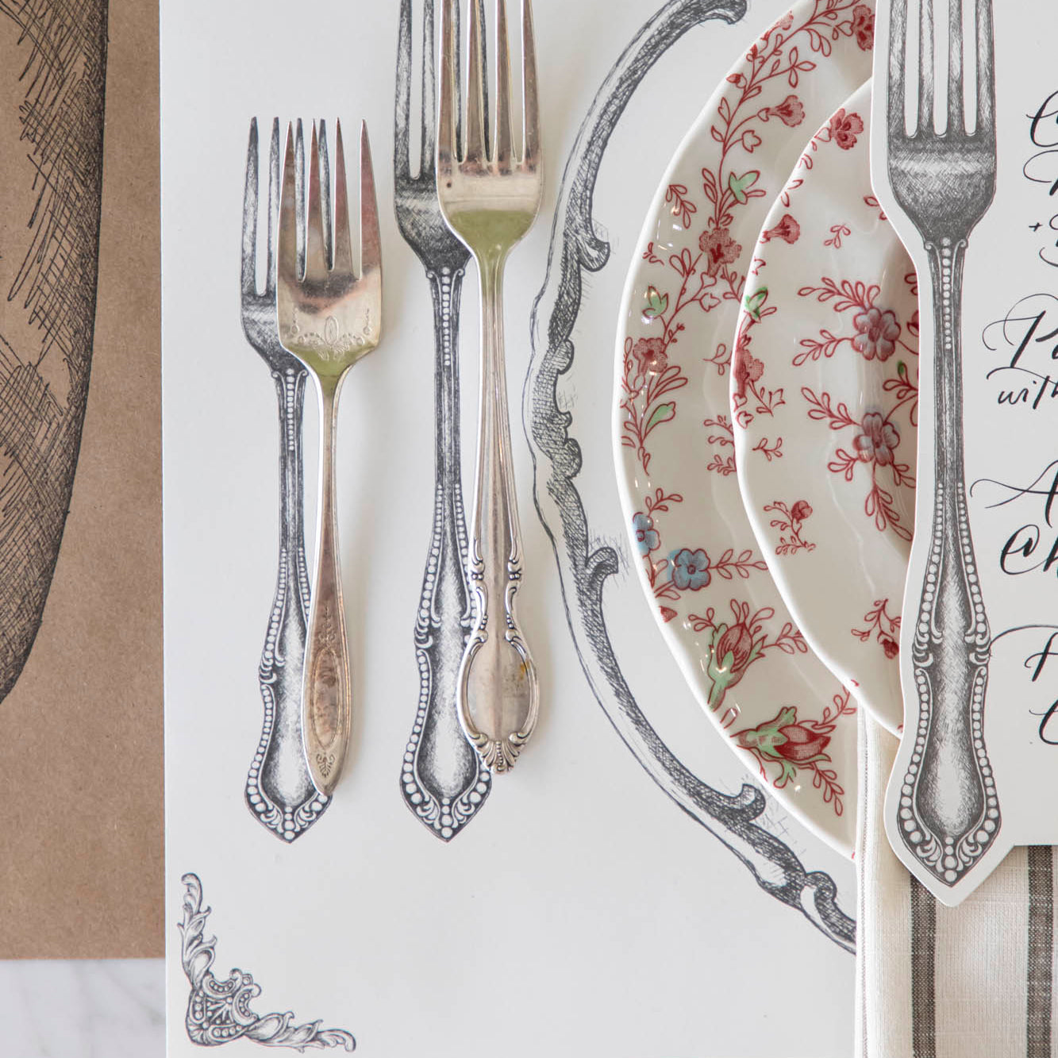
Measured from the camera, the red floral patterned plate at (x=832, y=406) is 0.337 m away.
